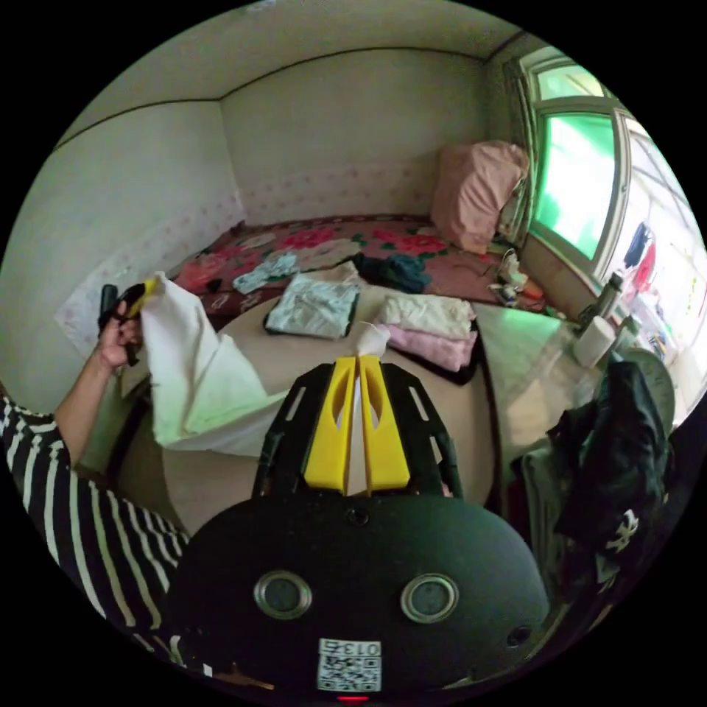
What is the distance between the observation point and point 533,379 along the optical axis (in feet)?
1.860

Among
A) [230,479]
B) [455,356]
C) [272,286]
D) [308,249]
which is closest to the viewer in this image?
[230,479]

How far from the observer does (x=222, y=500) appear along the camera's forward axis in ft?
1.466

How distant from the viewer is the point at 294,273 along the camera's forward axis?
1.329 meters

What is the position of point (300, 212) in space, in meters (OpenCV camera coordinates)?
(-0.806, -2.168, 2.548)

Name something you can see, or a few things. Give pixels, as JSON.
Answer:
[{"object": "beige long sleeve", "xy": [194, 384]}]

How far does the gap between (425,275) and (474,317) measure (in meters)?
0.470

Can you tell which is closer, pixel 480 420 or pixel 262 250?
pixel 480 420

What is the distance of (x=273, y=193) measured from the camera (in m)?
2.338

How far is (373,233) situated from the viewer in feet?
6.076

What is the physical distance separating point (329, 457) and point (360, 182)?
3127 mm

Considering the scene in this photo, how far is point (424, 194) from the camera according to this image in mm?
2104

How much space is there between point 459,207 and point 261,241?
2139 mm

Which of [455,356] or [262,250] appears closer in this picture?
[455,356]

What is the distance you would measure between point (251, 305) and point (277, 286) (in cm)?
21.9

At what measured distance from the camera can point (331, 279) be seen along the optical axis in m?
1.161

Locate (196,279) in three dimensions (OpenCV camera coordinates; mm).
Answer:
(-1369, -694, 1406)

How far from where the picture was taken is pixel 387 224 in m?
2.084
